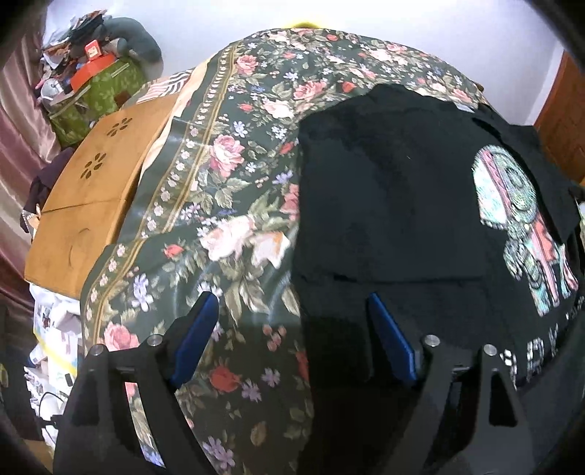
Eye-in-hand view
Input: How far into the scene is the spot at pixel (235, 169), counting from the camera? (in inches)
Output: 10.8 in
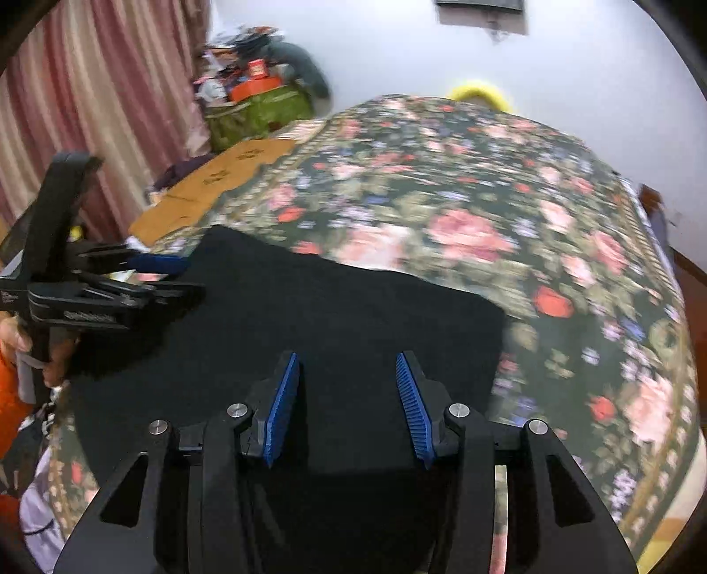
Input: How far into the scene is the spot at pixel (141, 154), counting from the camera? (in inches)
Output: 43.0 in
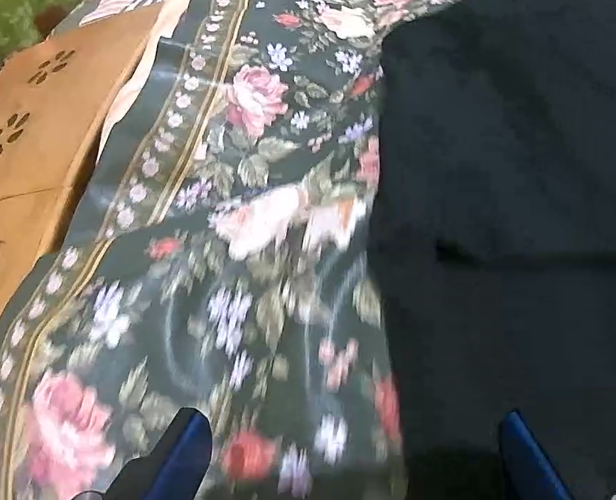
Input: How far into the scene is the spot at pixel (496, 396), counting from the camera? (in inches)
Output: 4.2 in
